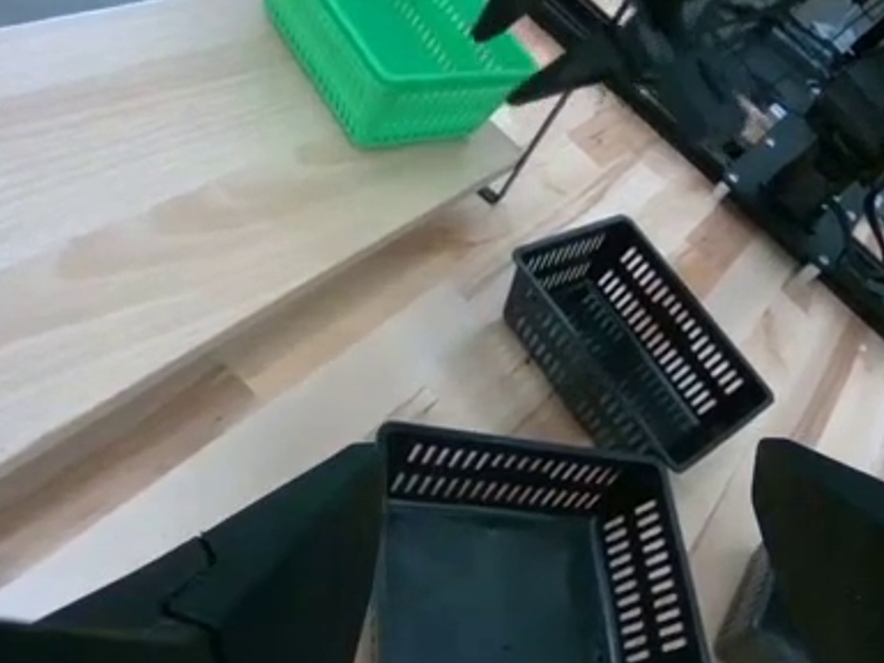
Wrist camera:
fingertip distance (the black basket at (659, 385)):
0.405m.
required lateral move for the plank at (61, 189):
Left.
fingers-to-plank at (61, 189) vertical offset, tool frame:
0.008m up.
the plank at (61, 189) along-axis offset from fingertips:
0.239m.
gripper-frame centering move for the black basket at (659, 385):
0.096m right, 0.141m down.
